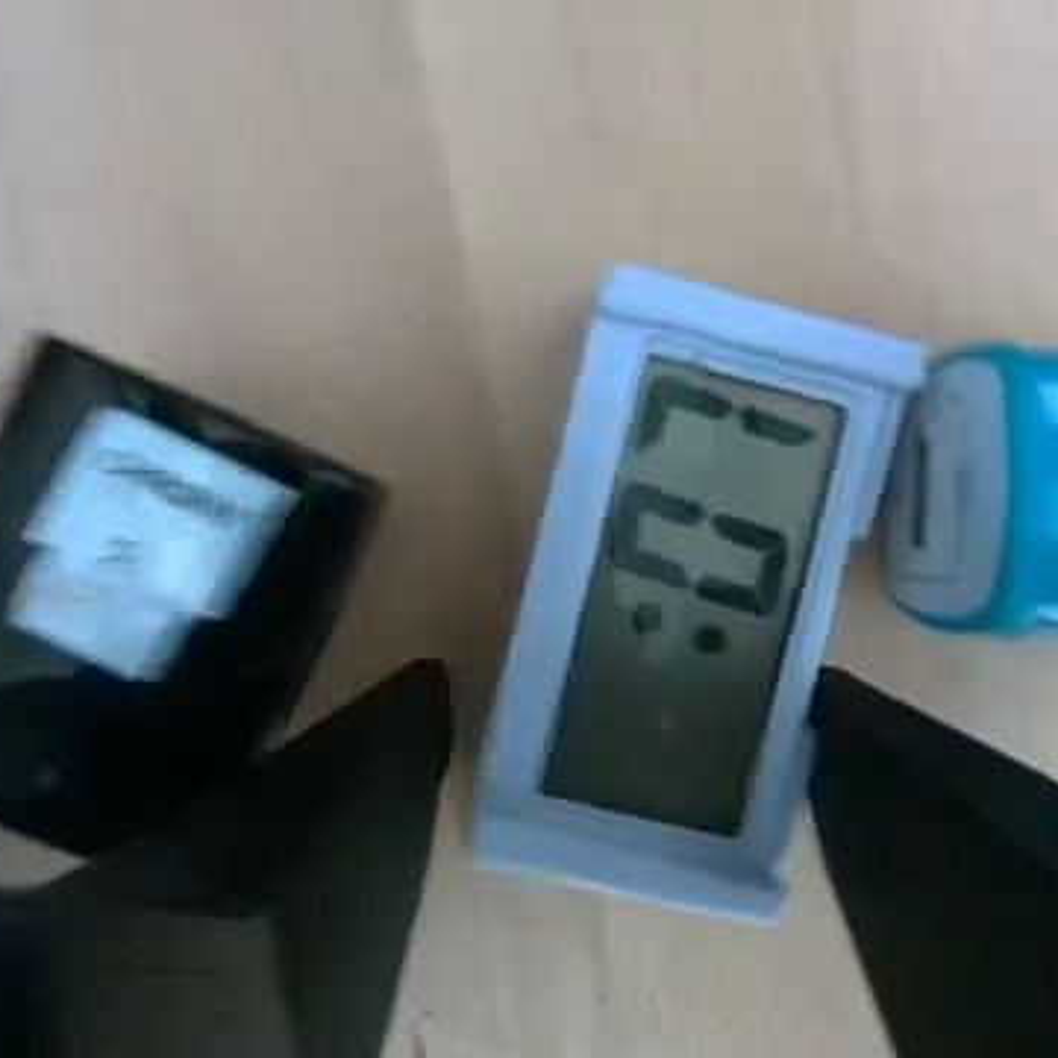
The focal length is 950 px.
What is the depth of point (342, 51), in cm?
9.8
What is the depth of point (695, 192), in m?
0.102
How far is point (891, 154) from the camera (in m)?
0.104
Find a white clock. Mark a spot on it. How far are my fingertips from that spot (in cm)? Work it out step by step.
Where the fingertips would meet: at (617, 704), depth ≈ 11.0 cm
White clock: at (739, 398), depth ≈ 8.8 cm
Forward = object depth − fingertip depth = 8.8 − 11.0 = -2.2 cm
Right of the fingertips ≈ 0.9 cm
Down from the fingertips ≈ -3.2 cm
Total distance = √(forward² + right² + down²) = √((-2.2)² + 0.9² + (-3.2)²) = 4.0 cm
